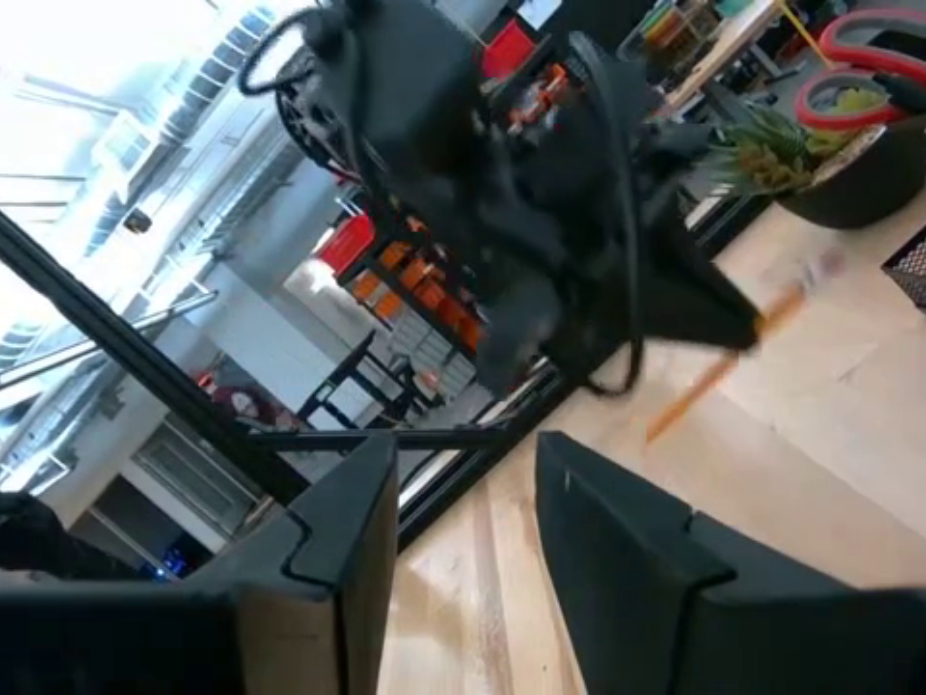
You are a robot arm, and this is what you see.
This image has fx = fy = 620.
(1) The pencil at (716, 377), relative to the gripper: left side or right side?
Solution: right
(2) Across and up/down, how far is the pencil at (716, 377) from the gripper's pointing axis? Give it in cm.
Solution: right 24 centimeters; down 14 centimeters
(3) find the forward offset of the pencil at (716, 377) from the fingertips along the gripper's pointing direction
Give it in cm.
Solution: 35 centimeters
